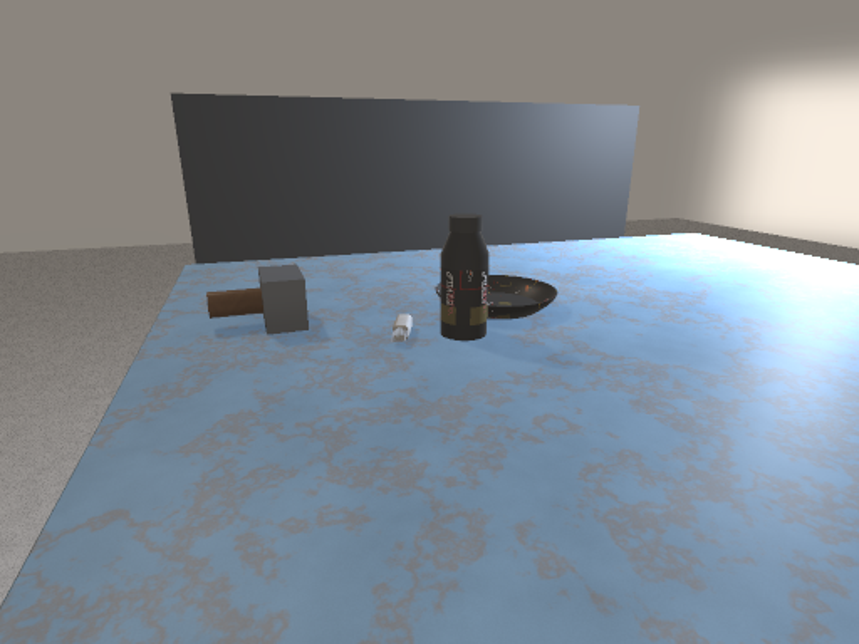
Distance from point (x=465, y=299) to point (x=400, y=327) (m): 0.066 metres
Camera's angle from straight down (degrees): 71 degrees
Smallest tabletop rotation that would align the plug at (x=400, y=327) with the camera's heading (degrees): 4 degrees
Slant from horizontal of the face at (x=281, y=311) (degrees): 90 degrees
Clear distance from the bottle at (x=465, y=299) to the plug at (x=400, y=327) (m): 0.028 metres
